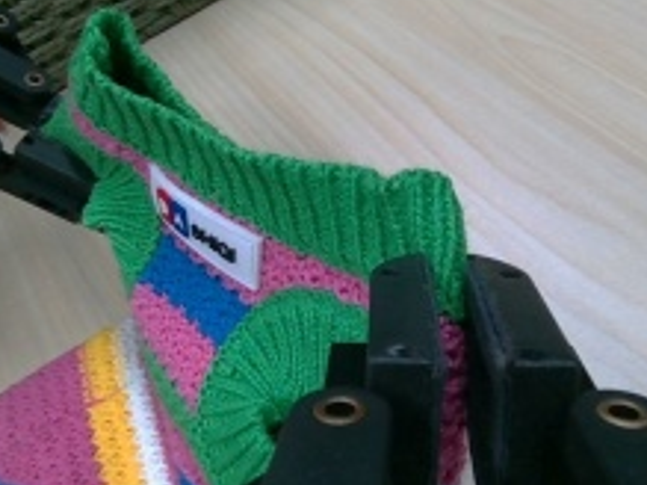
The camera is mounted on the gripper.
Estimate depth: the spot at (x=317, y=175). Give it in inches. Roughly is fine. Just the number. 6
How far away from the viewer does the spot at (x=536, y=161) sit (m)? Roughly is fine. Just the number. 0.25
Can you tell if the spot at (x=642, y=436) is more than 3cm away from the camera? yep
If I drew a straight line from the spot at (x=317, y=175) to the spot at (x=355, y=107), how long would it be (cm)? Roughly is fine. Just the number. 16
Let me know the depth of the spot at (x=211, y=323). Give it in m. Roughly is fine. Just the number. 0.18
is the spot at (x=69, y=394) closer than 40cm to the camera yep
